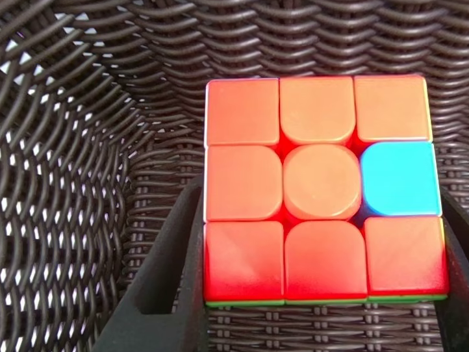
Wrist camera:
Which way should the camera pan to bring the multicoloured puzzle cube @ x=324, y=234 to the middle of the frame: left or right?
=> Right
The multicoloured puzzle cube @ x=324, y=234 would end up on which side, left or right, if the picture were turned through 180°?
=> Left
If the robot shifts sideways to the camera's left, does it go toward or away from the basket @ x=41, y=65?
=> Toward
